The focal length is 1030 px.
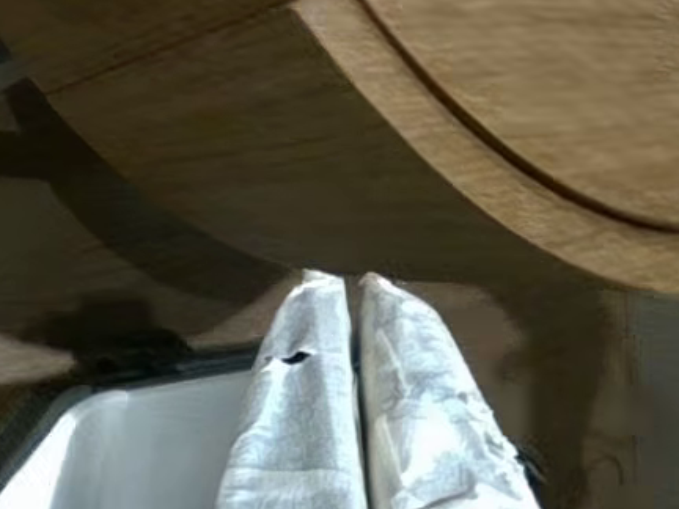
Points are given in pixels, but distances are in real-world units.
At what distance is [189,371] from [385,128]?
14.56 inches

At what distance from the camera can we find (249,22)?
235mm

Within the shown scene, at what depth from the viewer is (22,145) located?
792 mm

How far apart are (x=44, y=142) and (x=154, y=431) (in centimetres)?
33.6

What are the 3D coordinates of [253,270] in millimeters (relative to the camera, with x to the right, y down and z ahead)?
(-78, 16, 912)

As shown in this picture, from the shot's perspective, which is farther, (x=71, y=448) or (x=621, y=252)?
(x=71, y=448)

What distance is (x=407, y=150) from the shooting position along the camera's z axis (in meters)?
0.24

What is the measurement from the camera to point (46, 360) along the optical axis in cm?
79.7

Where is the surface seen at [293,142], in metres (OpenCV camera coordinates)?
(-0.013, -0.028, 0.267)

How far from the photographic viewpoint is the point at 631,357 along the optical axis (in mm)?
1168

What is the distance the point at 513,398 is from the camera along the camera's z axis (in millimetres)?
1081

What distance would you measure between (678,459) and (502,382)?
0.23 meters

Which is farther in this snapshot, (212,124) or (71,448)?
(71,448)

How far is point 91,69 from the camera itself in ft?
1.00

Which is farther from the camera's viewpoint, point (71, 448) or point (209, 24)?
point (71, 448)

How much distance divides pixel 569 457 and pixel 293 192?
0.91 meters

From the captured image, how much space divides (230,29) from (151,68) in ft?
0.15

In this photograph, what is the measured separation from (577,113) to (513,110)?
0.02 meters

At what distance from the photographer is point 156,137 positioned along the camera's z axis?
0.31 metres

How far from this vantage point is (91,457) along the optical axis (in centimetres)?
53.6

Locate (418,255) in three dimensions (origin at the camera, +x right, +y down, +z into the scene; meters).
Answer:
(0.023, 0.001, 0.307)
